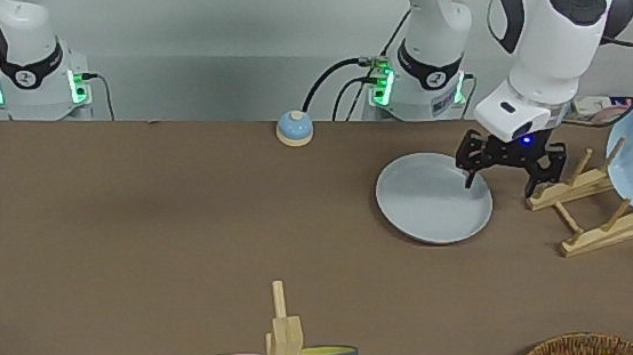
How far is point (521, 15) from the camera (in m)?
0.906
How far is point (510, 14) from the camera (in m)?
0.918
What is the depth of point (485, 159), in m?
1.079
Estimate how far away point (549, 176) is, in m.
1.063
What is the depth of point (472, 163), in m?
1.091
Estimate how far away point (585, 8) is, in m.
0.840
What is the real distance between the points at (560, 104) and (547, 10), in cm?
13.3
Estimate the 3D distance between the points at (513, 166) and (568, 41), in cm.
24.7
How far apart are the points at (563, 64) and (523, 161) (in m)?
0.197
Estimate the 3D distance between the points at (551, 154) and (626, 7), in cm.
22.0
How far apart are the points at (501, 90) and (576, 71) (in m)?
0.103
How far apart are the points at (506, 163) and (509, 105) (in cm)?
13.9
